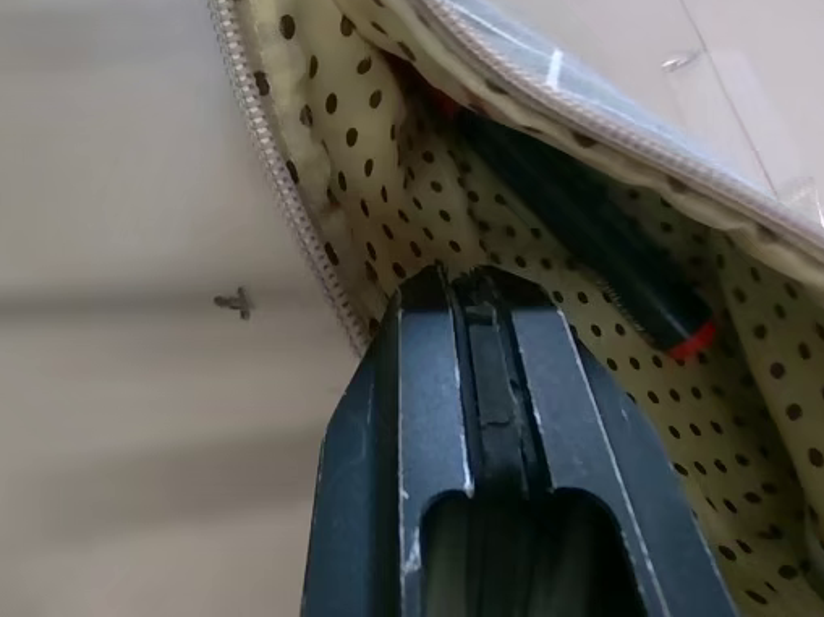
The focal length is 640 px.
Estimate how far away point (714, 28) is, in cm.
28.6
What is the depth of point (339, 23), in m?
0.10
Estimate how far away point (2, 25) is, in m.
0.15
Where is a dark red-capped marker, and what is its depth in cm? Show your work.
Pixel: (612, 279)
Edges: (564, 245), (611, 201)
Size in pixels = √((611 − 564)² + (245 − 201)²) = 64 px
True size ≈ 1.3 cm
Depth = focal length × true size ÷ size in pixels = 640 × 1.3 ÷ 64 = 13.0 cm
